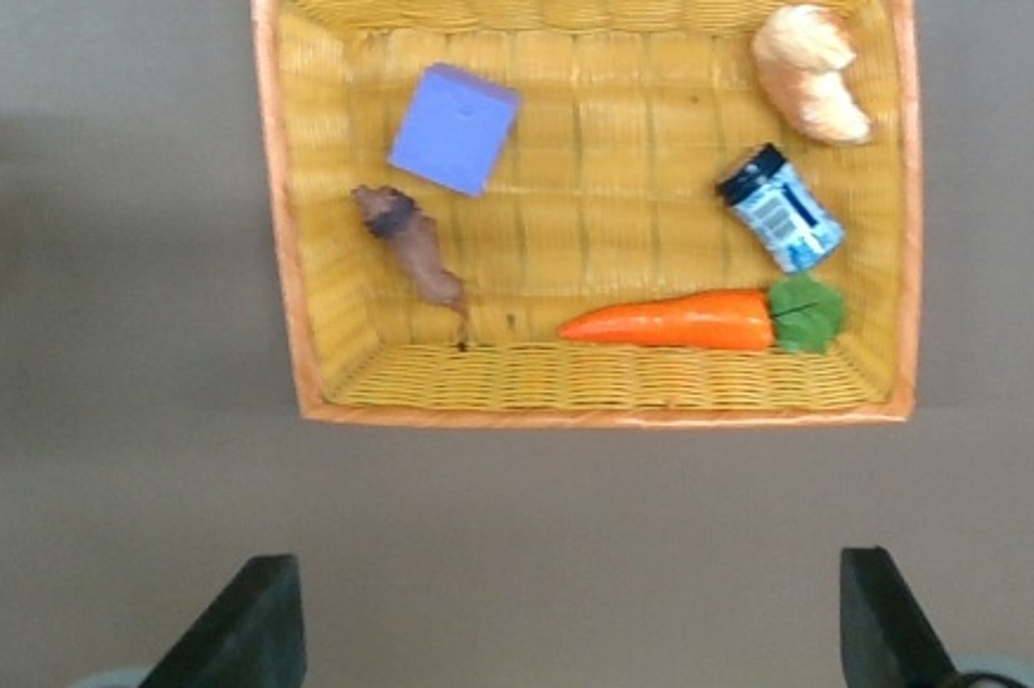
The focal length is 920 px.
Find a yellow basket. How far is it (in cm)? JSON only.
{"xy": [625, 55], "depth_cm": 60.5}
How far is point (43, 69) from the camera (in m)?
0.621
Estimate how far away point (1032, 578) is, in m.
0.659
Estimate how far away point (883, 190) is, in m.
0.574
